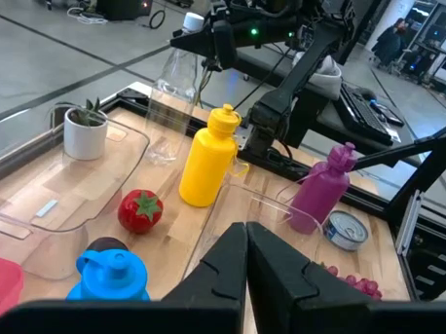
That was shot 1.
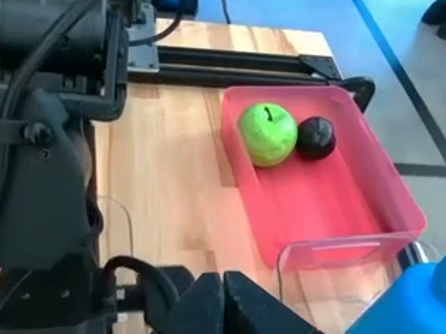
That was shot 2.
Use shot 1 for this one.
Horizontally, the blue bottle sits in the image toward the left.
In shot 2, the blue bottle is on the right.
